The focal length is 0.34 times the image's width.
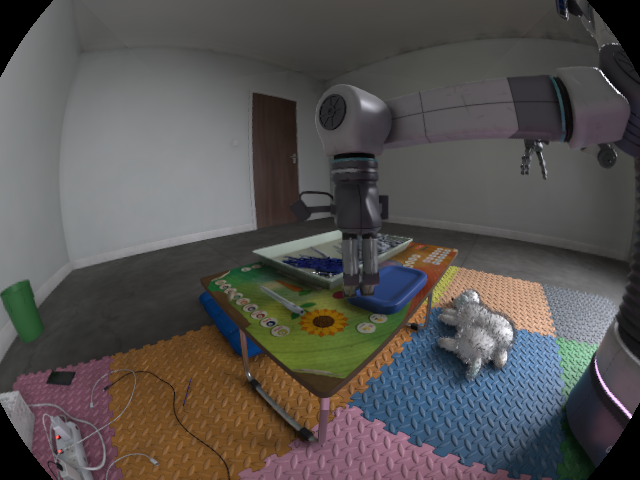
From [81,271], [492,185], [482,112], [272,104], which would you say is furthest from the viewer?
[272,104]

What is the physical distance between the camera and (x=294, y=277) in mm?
446

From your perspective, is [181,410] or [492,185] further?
[492,185]

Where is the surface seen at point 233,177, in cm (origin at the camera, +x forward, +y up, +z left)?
(255.5, 80.5, 111.4)

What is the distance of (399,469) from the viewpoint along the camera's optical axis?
224 mm

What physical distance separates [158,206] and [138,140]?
81.9 cm

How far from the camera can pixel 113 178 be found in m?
1.50

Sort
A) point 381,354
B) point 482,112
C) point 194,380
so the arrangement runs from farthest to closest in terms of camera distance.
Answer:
1. point 381,354
2. point 194,380
3. point 482,112

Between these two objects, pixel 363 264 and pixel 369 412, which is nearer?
pixel 363 264

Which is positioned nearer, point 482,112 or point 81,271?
point 482,112

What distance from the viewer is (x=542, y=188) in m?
1.43

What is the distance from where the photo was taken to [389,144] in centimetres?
26.9

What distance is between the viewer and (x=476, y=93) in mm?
151

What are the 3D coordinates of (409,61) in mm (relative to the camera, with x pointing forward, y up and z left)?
(2160, 2554, -1280)

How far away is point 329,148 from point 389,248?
1.424ft

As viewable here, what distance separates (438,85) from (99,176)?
4177mm

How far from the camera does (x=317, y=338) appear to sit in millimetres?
251

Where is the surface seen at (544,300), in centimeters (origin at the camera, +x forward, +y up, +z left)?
(63.4, -30.5, -113.2)

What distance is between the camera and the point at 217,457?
24.6cm

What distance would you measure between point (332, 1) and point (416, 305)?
8.969ft

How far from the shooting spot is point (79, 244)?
127.8 cm

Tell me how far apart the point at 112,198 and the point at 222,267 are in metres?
1.67

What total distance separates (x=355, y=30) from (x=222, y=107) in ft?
6.48
